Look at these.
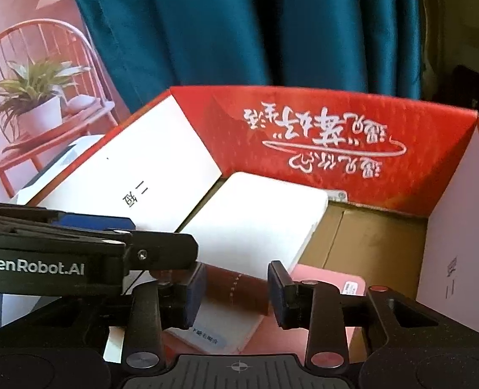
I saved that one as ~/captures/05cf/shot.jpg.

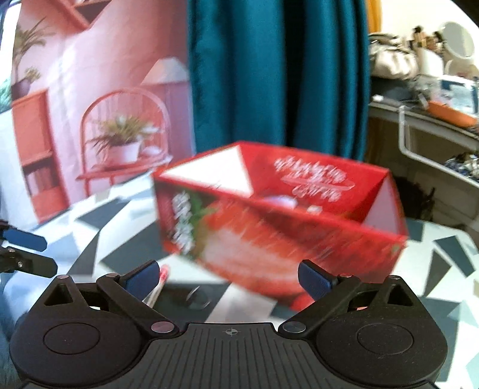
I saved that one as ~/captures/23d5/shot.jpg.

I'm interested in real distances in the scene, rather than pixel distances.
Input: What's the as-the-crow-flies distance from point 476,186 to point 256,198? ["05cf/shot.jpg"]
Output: Estimated: 19.6 cm.
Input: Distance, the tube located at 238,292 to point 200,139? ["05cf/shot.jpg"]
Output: About 19.7 cm.
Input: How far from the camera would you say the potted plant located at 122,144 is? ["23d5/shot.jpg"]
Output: The camera is 88.1 cm from the potted plant located at 122,144.
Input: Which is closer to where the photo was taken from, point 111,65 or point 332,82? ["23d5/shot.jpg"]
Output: I'd say point 332,82.
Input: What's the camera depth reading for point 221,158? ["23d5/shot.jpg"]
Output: About 40.6 cm from the camera.
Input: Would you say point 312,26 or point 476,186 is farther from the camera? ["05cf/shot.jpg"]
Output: Farther: point 312,26
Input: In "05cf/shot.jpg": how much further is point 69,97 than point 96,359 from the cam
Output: by 73.1 cm
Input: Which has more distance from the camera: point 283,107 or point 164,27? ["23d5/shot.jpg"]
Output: Point 164,27 is the more distant one.
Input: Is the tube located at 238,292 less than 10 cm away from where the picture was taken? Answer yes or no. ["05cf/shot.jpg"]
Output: No.
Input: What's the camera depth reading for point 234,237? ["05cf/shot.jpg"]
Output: I'd estimate 26.9 cm.
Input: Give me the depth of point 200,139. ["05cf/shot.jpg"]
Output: Close to 34.5 cm.
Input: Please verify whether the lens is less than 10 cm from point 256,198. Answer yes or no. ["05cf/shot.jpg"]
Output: No.
